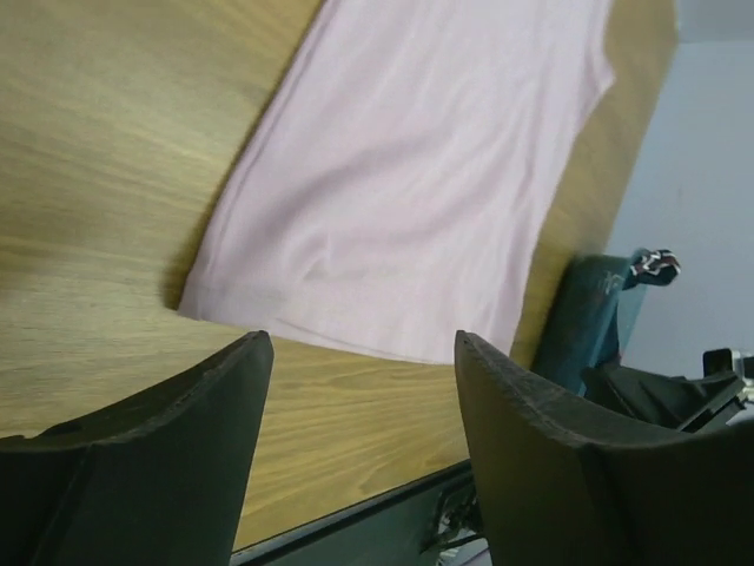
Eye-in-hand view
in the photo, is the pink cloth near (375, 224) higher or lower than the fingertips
Higher.
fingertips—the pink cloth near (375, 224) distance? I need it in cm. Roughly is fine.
Approximately 15 cm.
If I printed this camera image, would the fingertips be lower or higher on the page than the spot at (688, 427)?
Higher.
